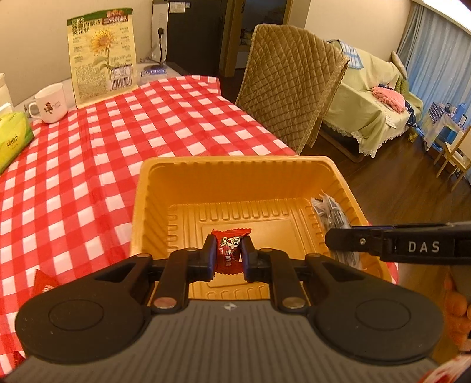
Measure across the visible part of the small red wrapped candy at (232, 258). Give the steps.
Actual size ≈ 2.9 cm
Endpoints: (231, 229), (233, 274)
Size in the image = sqrt((233 - 231)^2 + (274 - 229)^2) = 45 px
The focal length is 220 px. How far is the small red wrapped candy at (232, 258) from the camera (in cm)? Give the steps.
Distance = focal length * actual size / size in the image = 220 * 2.9 / 45 = 14.2 cm
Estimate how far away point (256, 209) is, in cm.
31.6
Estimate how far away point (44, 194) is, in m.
0.28
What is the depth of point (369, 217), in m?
1.38
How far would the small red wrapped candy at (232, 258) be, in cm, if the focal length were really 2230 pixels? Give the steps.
Distance = focal length * actual size / size in the image = 2230 * 2.9 / 45 = 143.7 cm
